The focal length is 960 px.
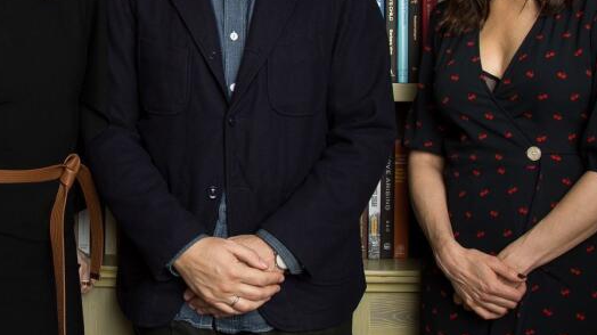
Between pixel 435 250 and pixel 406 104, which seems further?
pixel 406 104

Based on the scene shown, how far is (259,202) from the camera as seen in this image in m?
1.80

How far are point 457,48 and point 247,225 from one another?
1.86 ft

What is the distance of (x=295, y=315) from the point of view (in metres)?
1.79

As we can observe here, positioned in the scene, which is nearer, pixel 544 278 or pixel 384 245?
pixel 544 278

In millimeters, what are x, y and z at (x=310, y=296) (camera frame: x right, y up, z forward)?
(19, -236, 1809)

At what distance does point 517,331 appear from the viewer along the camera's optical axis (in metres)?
1.92

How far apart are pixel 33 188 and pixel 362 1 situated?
729 millimetres

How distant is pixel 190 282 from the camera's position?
68.1 inches

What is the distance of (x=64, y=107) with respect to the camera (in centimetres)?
174

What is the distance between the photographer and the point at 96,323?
2.08 meters

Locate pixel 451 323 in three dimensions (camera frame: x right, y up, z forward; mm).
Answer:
(298, -307, 2002)

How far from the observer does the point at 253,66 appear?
1783 millimetres

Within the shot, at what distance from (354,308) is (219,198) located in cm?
36

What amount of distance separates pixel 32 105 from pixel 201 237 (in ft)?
1.27

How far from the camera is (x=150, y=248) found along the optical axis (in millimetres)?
1727

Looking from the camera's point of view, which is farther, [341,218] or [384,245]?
[384,245]

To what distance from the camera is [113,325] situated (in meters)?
2.08

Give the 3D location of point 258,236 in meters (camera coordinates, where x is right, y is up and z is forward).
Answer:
(-0.07, -0.12, 1.76)

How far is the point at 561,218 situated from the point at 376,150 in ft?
1.18

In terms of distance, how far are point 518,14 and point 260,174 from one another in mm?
622
